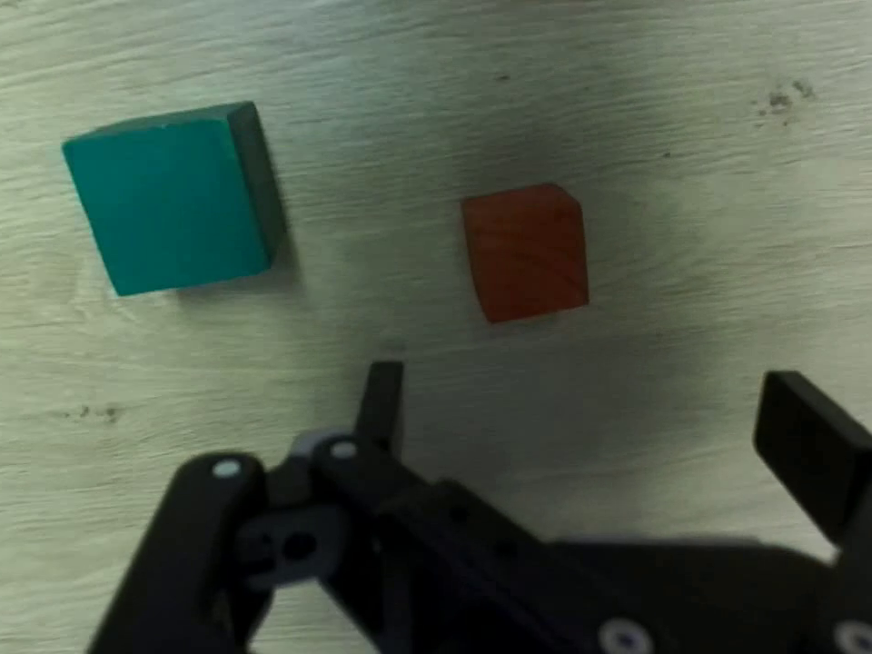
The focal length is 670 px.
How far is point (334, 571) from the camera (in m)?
0.12
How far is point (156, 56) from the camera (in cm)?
23.4
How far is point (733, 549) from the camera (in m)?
0.09
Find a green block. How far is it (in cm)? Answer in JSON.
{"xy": [170, 202], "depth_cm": 20.4}
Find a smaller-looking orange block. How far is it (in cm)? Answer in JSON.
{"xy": [530, 252], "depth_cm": 25.2}
